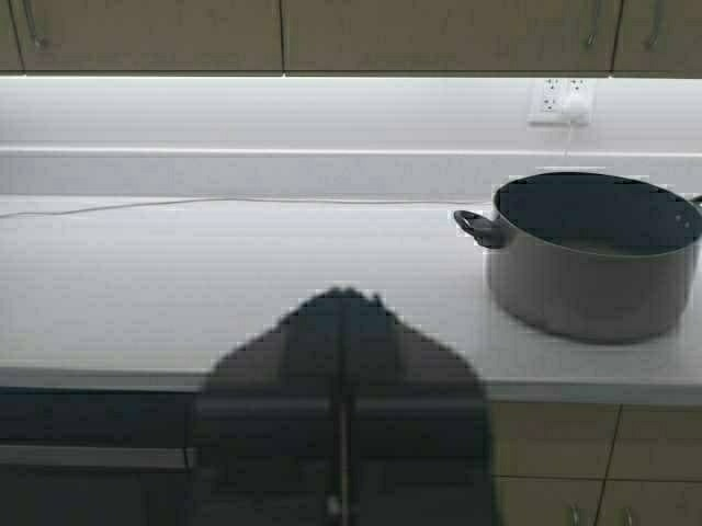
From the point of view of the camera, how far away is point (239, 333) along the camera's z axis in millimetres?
911

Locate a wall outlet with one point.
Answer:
[559,99]
